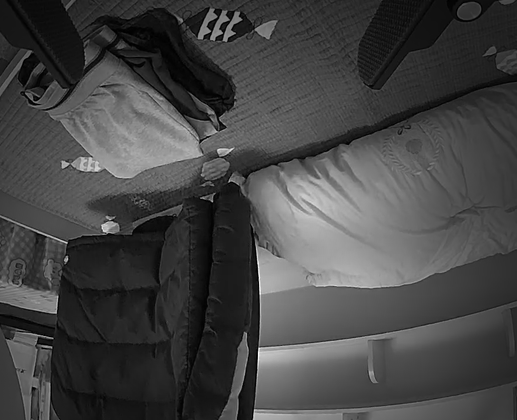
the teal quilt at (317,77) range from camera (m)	0.603
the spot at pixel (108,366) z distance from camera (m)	0.736
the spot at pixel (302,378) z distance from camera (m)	1.243
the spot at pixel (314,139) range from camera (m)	0.775
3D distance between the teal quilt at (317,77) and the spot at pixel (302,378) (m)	1.083
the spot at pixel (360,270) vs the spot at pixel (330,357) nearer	spot at pixel (360,270)
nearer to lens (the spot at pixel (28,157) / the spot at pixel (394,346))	spot at pixel (28,157)
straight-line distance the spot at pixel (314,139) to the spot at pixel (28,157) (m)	0.685
